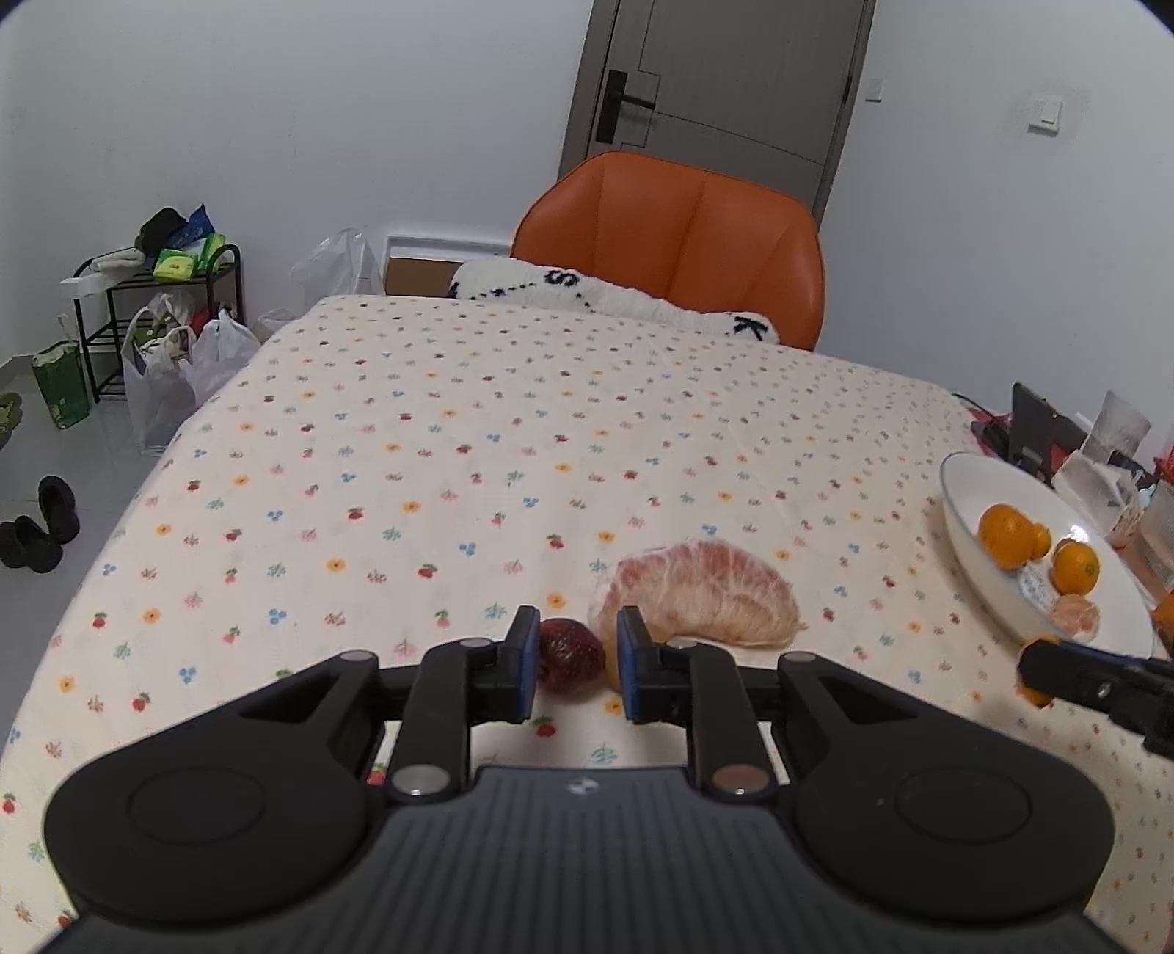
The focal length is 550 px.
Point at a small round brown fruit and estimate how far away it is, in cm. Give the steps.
Position in the image: (569, 647)
Edge pixels: (571, 693), (572, 619)
Size in the image = √((572 - 571)² + (693 - 619)²) = 74 px
Actual size ≈ 2.5 cm
Depth = focal length × actual size / size in the image = 550 × 2.5 / 74 = 18.6 cm
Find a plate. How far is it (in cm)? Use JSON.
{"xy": [976, 481], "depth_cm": 31.8}
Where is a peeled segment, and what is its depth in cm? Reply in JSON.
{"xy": [715, 591], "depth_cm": 21.0}
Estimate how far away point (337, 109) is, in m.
1.199
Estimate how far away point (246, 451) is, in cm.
24.5
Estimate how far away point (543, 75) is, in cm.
124.1
